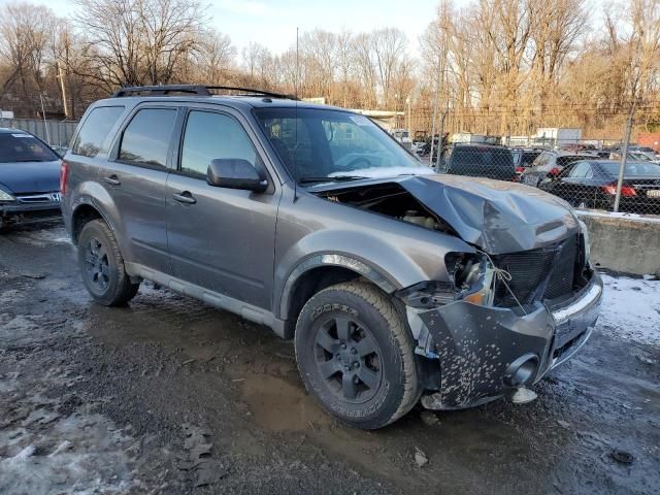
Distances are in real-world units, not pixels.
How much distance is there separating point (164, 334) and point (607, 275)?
5354 mm

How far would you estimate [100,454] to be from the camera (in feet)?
9.41

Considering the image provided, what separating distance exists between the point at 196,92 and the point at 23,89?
76525 mm

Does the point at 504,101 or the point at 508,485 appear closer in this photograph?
the point at 508,485

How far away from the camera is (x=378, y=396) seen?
2.99m

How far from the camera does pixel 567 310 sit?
3.10m

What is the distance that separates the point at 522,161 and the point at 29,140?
45.6 ft

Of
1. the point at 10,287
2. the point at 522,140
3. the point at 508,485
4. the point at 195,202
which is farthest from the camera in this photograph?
the point at 522,140

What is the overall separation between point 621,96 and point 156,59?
2927 cm

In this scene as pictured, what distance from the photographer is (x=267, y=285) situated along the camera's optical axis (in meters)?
3.53

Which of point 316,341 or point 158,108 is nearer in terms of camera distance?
point 316,341

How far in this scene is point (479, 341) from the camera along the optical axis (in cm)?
270

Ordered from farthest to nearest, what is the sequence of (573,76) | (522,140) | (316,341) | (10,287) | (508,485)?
1. (573,76)
2. (522,140)
3. (10,287)
4. (316,341)
5. (508,485)

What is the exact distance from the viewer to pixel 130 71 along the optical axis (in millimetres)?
22625

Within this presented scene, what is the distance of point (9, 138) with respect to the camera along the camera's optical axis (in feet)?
31.4

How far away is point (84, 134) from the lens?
17.2 feet

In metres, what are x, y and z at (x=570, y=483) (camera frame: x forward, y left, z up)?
(2.75, -1.26, -1.23)

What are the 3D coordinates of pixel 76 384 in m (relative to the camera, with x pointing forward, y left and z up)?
(3.64, 1.74, -0.94)

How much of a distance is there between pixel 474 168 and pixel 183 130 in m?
9.53

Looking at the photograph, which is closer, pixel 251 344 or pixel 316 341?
pixel 316 341

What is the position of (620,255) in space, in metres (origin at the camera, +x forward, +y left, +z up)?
(6.77, -3.72, -0.10)

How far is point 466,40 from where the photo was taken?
43.5 m

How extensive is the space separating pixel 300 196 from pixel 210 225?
32.7 inches
